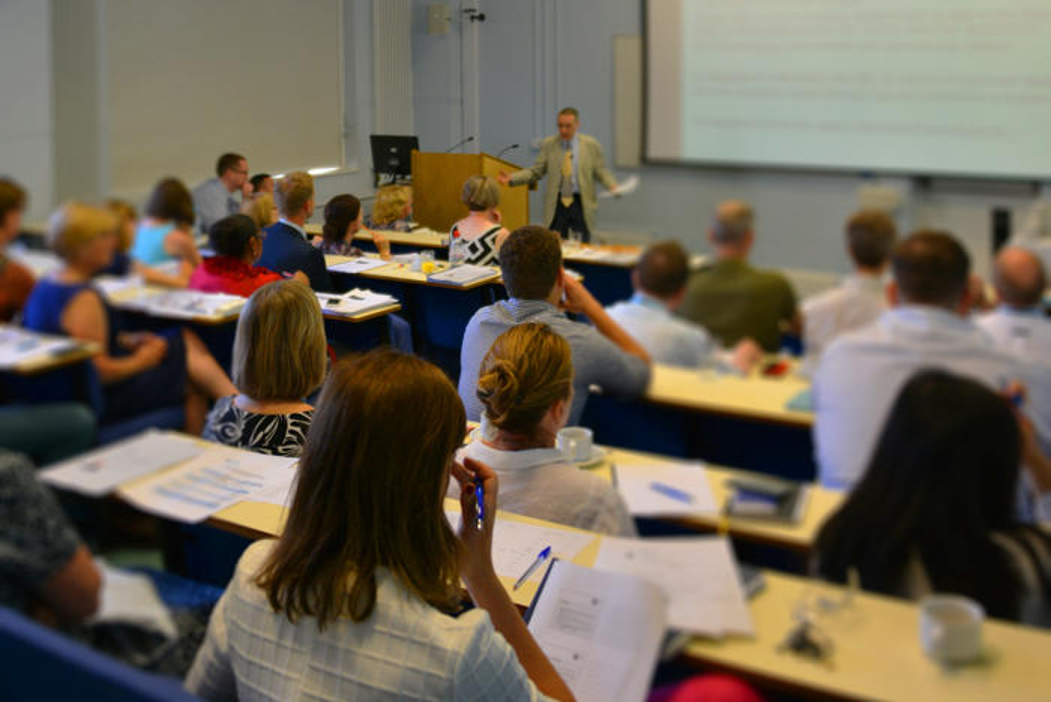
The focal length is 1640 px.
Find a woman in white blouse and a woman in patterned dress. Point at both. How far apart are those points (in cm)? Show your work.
Woman in white blouse: at (533, 431), depth ~ 343.7 cm
Woman in patterned dress: at (272, 372), depth ~ 371.2 cm
Offset in the image plane ~ 60.0 cm
Depth offset = 371.2 - 343.7 = 27.5 cm
Distance = sqrt(offset in the image plane**2 + depth offset**2) = sqrt(60.0**2 + 27.5**2) = 66.0 cm
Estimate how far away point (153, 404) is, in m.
3.084
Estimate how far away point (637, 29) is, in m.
2.778
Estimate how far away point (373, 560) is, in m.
3.128
